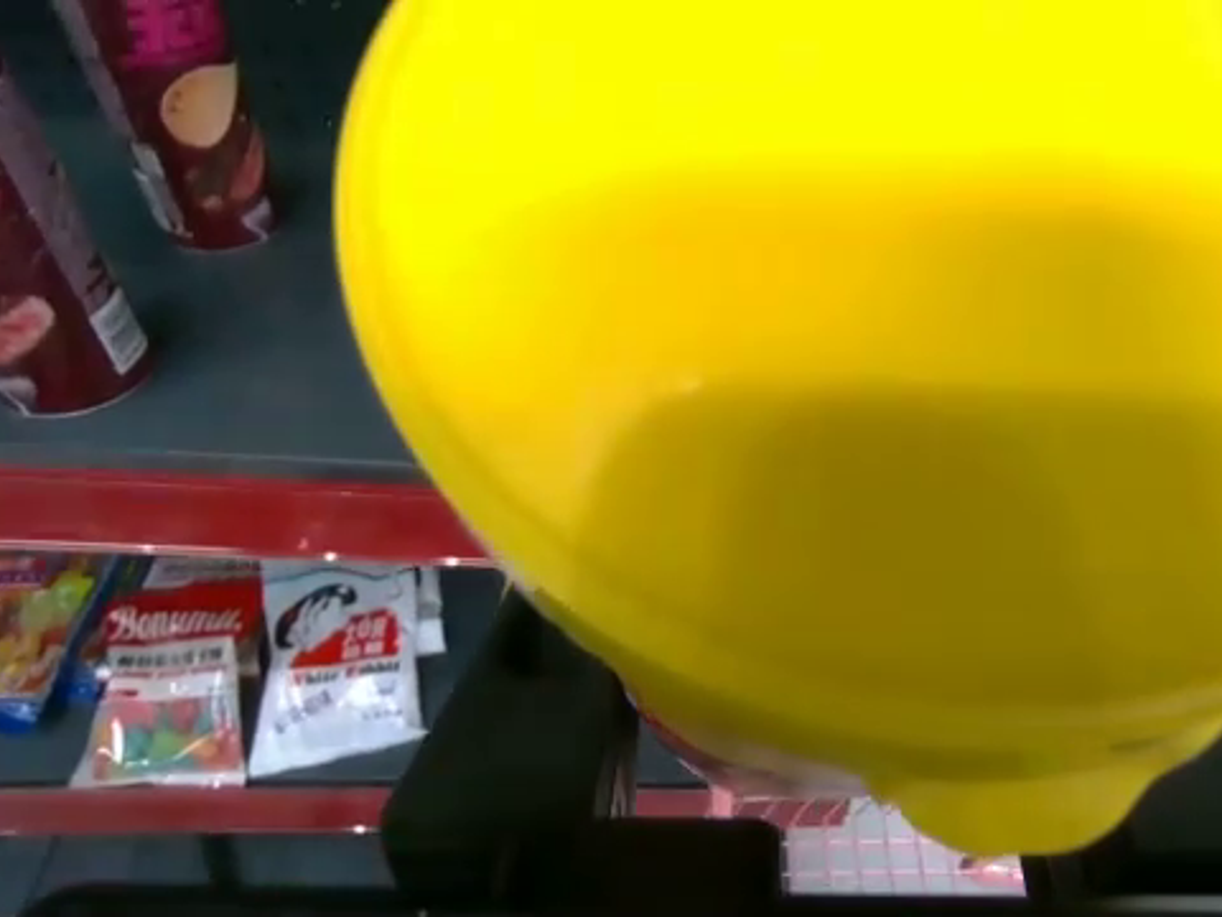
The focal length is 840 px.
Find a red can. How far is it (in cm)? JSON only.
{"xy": [154, 42], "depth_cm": 38.4}
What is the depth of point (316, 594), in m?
0.731
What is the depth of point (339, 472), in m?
0.376
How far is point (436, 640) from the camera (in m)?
0.741
